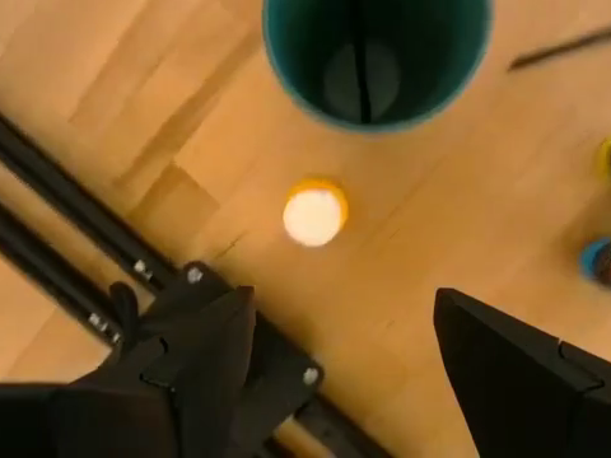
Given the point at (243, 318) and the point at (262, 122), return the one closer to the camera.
point at (243, 318)

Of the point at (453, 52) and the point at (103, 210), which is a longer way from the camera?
point at (103, 210)

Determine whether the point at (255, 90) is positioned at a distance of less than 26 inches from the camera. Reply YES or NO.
YES

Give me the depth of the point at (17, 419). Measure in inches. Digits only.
1.4

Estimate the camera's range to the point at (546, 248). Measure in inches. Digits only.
11.1

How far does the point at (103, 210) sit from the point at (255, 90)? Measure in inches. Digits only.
5.4

